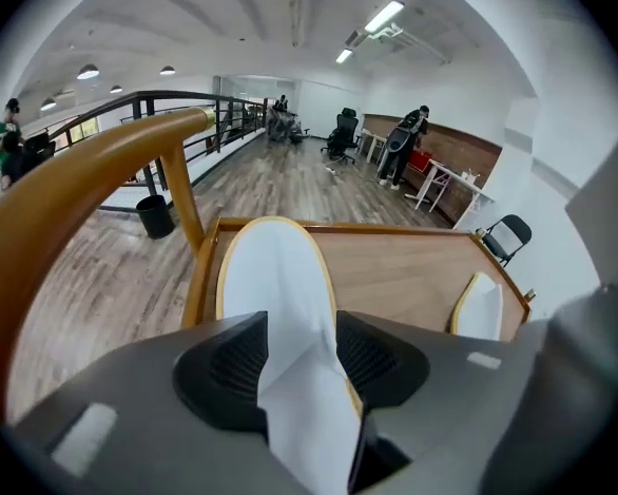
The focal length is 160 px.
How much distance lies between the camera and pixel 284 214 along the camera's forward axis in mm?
1381

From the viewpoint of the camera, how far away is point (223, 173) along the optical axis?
5.848 feet

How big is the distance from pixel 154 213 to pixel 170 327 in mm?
746

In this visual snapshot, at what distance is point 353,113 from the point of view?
2773 mm

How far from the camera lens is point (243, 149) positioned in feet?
8.892

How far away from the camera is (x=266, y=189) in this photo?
1.667 meters

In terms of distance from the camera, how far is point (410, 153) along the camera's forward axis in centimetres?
214.8

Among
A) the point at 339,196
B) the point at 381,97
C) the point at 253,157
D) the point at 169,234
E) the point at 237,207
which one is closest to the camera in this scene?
the point at 169,234

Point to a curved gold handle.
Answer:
(69, 193)

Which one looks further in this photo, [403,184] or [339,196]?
[403,184]

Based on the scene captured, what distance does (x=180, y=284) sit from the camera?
0.759 m

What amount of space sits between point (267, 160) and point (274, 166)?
29.1cm

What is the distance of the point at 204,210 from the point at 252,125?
15.818 feet

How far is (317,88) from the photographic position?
381.3 centimetres

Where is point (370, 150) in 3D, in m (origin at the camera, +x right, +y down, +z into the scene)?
(1.717, -2.621, 3.751)

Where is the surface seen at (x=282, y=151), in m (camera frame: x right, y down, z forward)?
(-0.560, -2.041, 2.998)

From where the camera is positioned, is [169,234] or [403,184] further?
[403,184]

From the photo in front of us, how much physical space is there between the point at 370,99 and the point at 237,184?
5.413 meters
